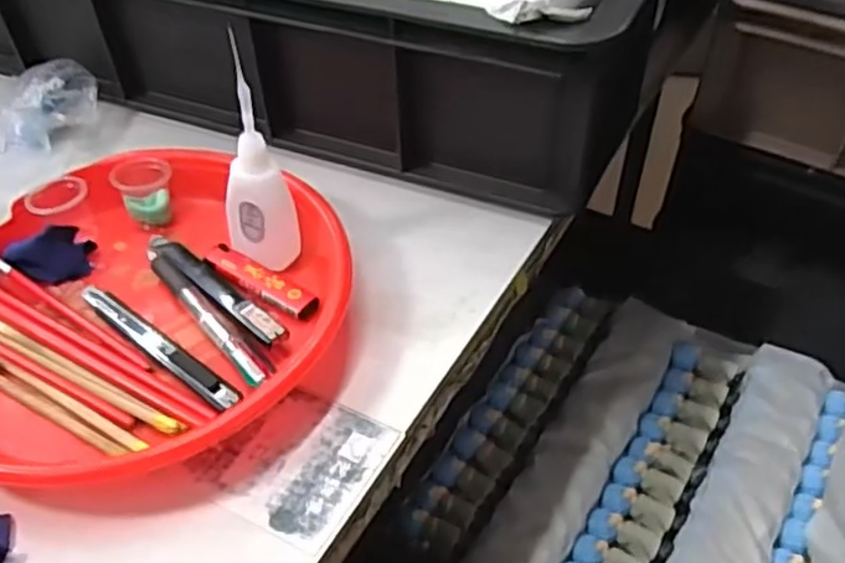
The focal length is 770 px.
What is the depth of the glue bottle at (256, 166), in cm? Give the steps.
Edge pixels: (231, 28), (270, 270)
Actual size ≈ 14.0 cm
Size in pixels = √((270 - 231)² + (270 - 28)²) = 245 px
Distance = focal length × actual size / size in pixels = 770 × 14.0 / 245 = 44.0 cm
